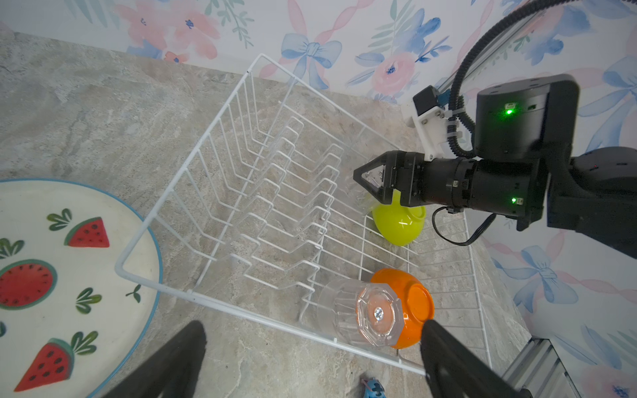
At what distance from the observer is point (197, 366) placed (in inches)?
3.42

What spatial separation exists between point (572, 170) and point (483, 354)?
1.388ft

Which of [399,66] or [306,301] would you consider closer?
[306,301]

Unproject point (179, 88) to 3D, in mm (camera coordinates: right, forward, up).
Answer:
(-234, 388, 190)

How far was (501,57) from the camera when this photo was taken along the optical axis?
0.627m

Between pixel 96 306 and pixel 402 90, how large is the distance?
2.667ft

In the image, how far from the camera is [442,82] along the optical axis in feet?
2.390

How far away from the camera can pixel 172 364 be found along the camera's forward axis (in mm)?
71

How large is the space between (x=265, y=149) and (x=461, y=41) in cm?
61.6

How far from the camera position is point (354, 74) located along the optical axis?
58.8 cm

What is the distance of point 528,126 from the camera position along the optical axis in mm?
196

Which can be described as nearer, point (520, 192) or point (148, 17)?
point (520, 192)

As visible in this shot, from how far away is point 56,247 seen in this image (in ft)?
0.715

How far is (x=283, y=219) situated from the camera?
381mm

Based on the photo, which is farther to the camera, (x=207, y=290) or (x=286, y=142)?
(x=286, y=142)

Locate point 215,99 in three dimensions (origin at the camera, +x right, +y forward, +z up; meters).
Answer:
(-0.181, 0.413, 0.181)

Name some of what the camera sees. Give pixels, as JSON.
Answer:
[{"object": "dish rack", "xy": [221, 305]}, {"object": "clear glass", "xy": [362, 317]}]

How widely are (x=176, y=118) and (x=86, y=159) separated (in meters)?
0.128
